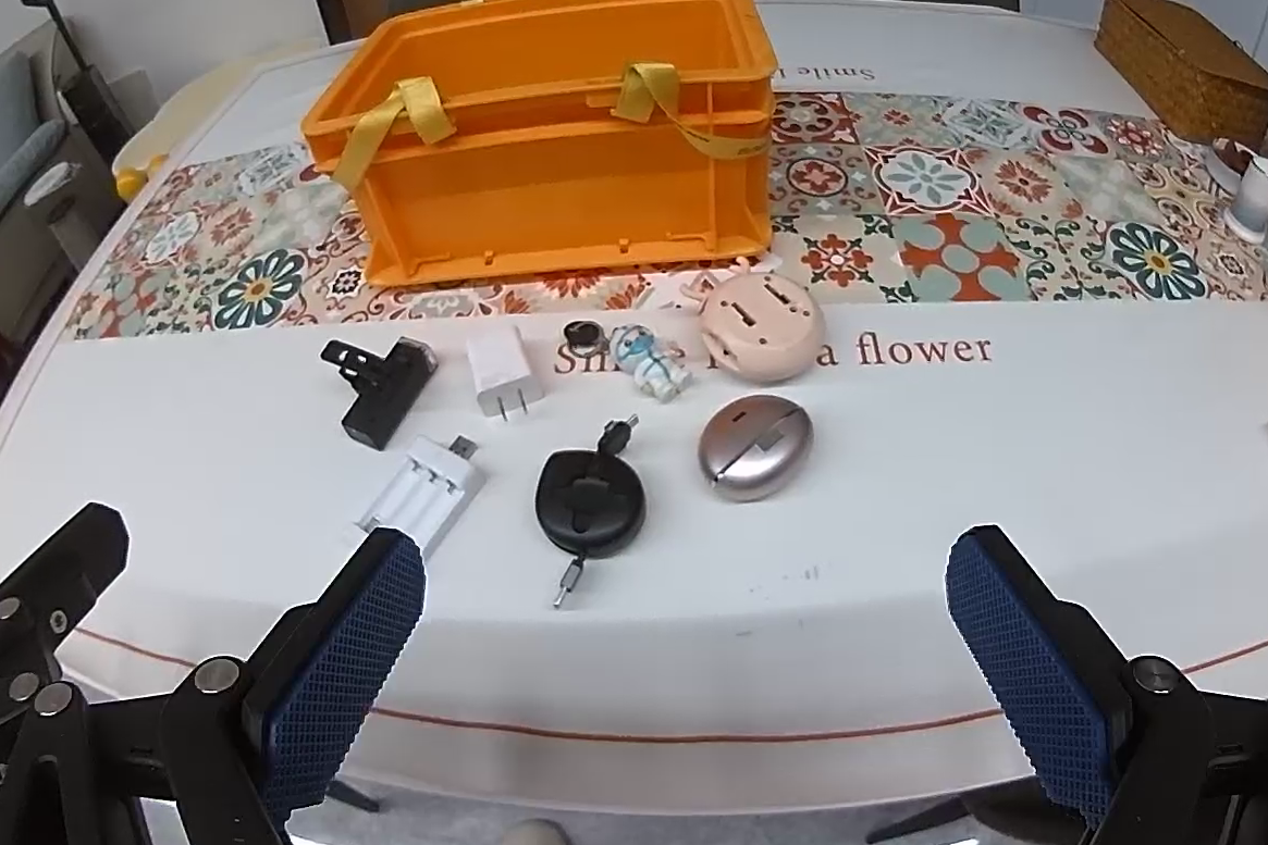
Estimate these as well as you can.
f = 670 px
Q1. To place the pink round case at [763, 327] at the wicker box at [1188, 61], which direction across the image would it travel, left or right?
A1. right

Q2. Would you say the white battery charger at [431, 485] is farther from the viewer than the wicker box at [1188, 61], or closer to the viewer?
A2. closer

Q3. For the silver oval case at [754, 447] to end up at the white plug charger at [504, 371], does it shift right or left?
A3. left

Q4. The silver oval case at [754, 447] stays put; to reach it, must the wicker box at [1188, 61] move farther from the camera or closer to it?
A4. closer

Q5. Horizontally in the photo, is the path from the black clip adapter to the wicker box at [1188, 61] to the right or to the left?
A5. right

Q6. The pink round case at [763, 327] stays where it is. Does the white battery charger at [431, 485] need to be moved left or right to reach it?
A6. right

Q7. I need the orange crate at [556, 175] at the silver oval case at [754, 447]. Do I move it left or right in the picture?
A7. right

